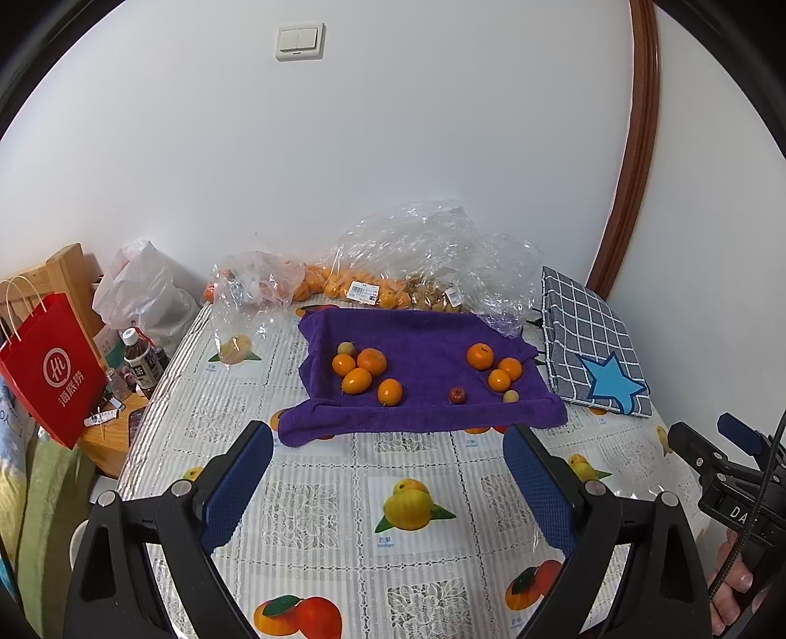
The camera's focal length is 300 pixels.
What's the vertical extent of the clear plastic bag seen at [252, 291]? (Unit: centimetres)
8.7
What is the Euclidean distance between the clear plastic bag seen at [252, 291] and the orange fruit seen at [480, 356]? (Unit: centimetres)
39.1
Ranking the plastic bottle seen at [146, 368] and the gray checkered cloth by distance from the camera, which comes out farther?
gray checkered cloth
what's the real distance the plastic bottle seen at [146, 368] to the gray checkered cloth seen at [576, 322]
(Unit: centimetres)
83.8
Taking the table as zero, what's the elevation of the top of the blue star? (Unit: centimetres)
2.9
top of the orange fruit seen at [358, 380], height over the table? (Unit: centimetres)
3.0
